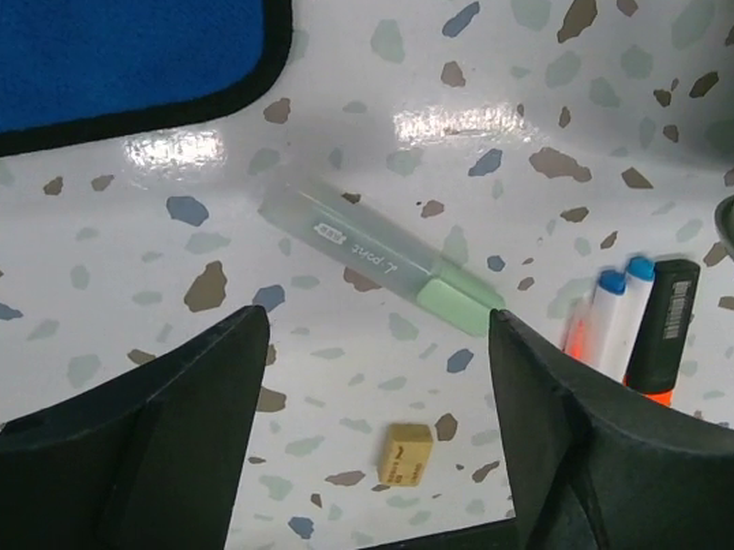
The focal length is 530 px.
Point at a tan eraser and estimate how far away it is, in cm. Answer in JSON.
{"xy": [405, 455], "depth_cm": 27.1}
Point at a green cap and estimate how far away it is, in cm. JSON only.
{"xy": [460, 302], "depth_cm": 22.9}
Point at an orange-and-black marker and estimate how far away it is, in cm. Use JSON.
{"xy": [659, 332], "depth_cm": 26.5}
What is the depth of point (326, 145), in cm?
20.4
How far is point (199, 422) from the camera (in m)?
0.10
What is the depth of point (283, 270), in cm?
22.5
